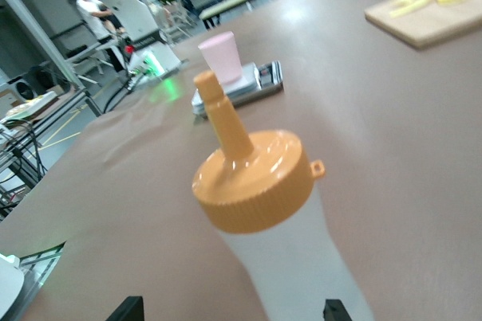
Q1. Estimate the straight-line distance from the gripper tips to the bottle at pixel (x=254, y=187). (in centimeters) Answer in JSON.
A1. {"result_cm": 7.8}

